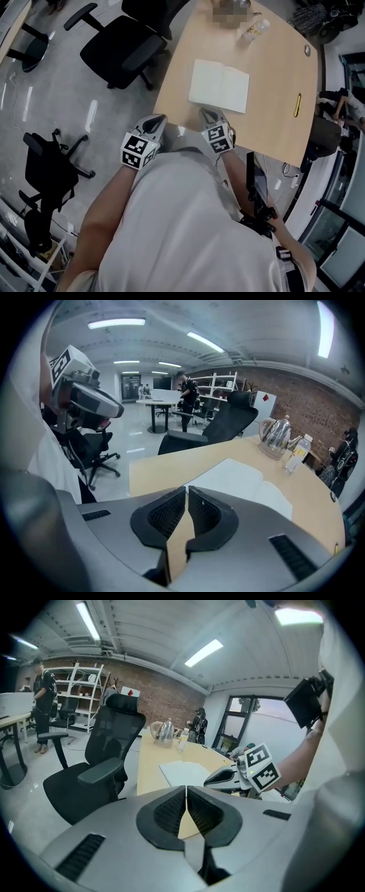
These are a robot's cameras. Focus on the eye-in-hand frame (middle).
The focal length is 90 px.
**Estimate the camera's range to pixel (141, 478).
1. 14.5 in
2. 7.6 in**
2

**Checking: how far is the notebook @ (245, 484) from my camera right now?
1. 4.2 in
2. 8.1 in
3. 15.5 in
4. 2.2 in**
2

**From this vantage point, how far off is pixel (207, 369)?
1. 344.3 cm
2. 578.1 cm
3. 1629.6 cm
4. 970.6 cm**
1

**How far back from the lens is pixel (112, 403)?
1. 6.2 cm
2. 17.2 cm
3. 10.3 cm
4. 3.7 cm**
3

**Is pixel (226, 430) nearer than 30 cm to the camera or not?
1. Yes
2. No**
2

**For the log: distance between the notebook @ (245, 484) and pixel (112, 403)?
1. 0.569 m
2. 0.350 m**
2

